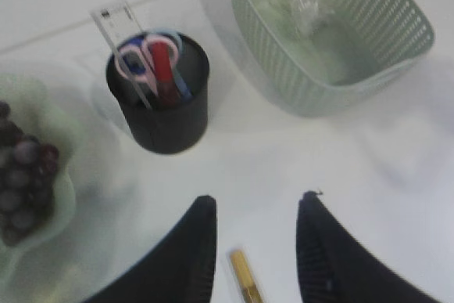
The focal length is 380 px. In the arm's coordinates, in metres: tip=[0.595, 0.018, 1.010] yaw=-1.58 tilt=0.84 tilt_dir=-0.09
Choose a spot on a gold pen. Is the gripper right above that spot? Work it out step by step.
Gold pen: at (248, 295)
Going straight down, the gripper lands at: (228, 282)
Offset right in the image ≈ 0.017 m
Offset up in the image ≈ -0.011 m
Image right, in the arm's axes = (cos(yaw), sin(yaw)) = (cos(-1.58), sin(-1.58)) = (-0.009, -1.000)
Image up, in the arm's axes = (-sin(yaw), cos(yaw)) = (1.000, -0.009)
Move = offset right * image right + offset up * image up = 0.017 * (-0.009, -1.000) + (-0.011) * (1.000, -0.009) = (-0.011, -0.017) m
Target = tip + move = (0.595, 0.018) + (-0.011, -0.017) = (0.584, 0.001) m
Distance to move = sqrt((-0.011)^2 + (-0.017)^2) = 0.02025 m
Lined up (within 0.02 m)? 0.02025 >= 0.02, so no
